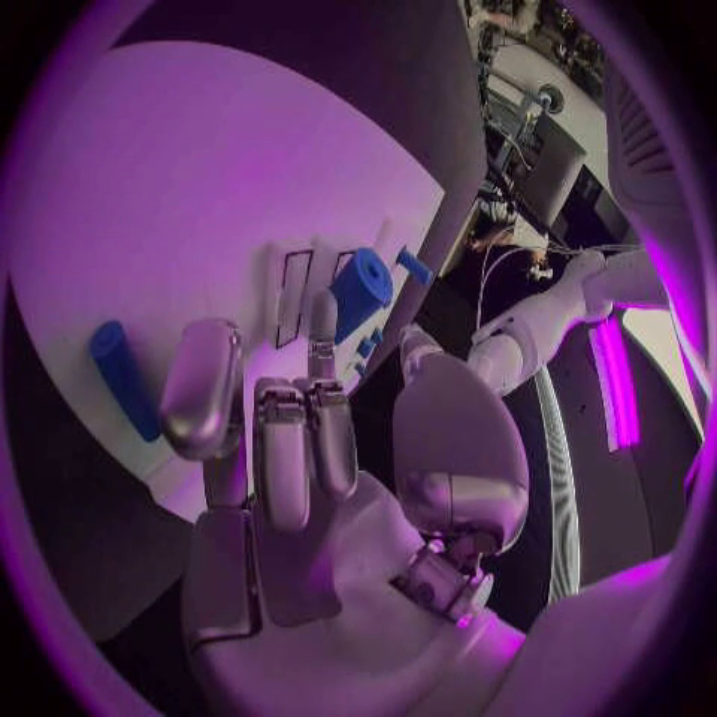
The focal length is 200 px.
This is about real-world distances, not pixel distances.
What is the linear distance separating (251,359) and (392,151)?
0.513 ft

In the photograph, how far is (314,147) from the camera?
76 mm

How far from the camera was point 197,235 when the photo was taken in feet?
0.19

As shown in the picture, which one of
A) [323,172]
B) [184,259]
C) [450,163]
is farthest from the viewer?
[450,163]

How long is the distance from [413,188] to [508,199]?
2.449 ft

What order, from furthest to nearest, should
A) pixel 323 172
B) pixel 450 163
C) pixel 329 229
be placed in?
pixel 450 163 > pixel 329 229 > pixel 323 172

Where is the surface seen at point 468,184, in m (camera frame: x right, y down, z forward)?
(0.253, -0.305, 0.338)

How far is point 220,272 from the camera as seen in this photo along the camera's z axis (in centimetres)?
7.7

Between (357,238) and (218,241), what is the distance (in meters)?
0.11

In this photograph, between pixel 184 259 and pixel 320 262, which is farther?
pixel 320 262

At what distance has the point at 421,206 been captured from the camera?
0.21m

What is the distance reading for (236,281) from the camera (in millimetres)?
86

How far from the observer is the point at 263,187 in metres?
0.07

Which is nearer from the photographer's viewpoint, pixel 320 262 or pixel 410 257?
pixel 320 262

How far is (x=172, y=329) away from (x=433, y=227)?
0.36 m

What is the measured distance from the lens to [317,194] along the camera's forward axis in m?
0.10

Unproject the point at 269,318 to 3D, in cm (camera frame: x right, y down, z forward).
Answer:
(-5.3, -2.0, 12.1)

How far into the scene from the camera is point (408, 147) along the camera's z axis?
127 mm

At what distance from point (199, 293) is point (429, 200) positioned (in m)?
0.26

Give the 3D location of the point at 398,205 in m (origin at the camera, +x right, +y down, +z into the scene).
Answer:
(0.042, -0.115, 0.167)

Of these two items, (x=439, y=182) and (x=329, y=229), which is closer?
(x=329, y=229)

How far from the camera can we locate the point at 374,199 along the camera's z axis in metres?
0.14

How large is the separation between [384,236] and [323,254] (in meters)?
0.10
